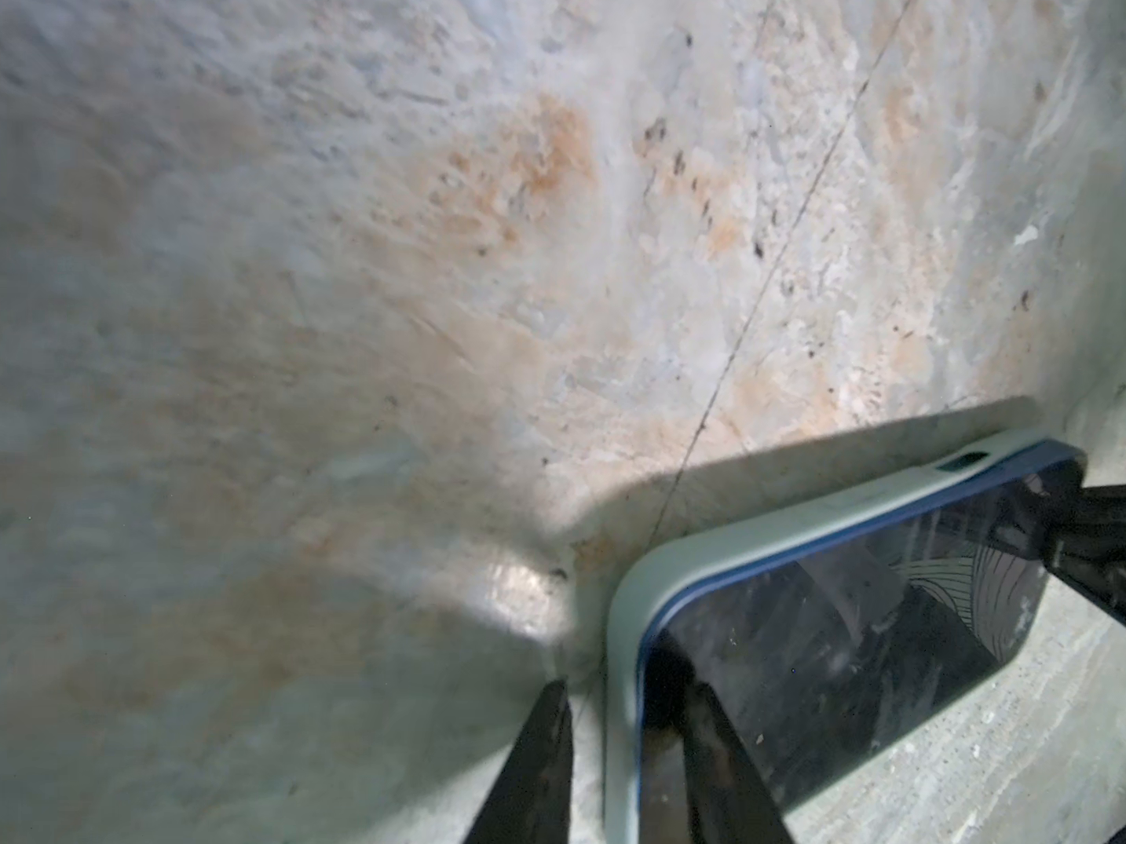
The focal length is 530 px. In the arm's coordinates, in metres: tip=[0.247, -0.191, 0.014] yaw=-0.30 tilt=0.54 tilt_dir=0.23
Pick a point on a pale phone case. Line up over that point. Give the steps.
Pale phone case: pixel (620, 655)
Going straight down, the gripper lands at: (619, 712)
Error right in the picture ≈ 0.000 m
Error up in the picture ≈ 0.009 m
Picture right, in the arm's axes = (cos(yaw), sin(yaw)) = (cos(-0.30), sin(-0.30)) = (0.955, -0.296)
Picture up, in the arm's axes = (-sin(yaw), cos(yaw)) = (0.296, 0.955)
Move = error right × picture right + error up × picture up = 0.000 × (0.955, -0.296) + 0.009 × (0.296, 0.955) = (0.003, 0.009) m
Goal = tip + move = (0.247, -0.191) + (0.003, 0.009) = (0.250, -0.182) m
Length of the move = √(0.003² + 0.009²) = 0.009 m
Already lined up (within 0.02 m)? 0.009 < 0.02, so yes
